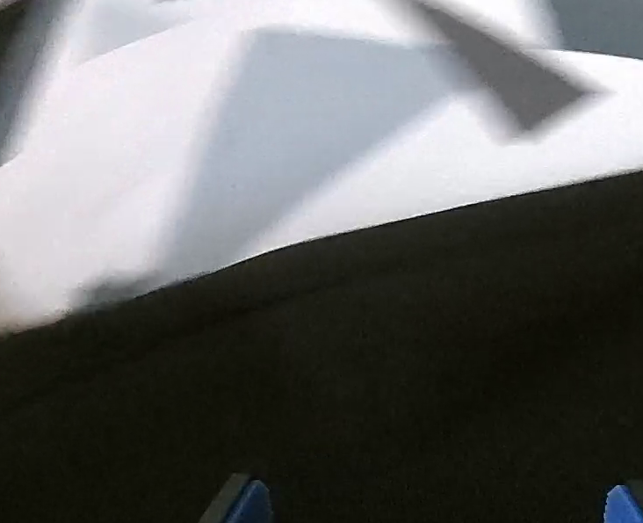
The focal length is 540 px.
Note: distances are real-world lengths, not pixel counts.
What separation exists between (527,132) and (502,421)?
8.7cm

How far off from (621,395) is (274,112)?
13.1 centimetres

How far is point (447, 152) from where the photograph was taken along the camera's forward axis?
0.500 feet

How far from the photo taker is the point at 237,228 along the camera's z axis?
0.492ft

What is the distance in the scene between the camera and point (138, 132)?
17.0 cm

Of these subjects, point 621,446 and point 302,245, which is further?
point 302,245

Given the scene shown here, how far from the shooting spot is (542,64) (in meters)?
0.16

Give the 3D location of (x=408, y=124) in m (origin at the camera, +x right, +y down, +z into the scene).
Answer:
(0.025, -0.042, 0.158)

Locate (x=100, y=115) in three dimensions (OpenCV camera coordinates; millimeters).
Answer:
(-80, -52, 176)

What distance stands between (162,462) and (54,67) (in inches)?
6.32

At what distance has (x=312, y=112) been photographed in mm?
164

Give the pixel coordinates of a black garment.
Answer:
[480, 359]

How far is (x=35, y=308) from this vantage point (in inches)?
5.81

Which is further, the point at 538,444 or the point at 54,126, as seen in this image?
the point at 54,126

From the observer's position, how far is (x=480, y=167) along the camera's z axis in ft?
0.49

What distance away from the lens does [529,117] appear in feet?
0.51
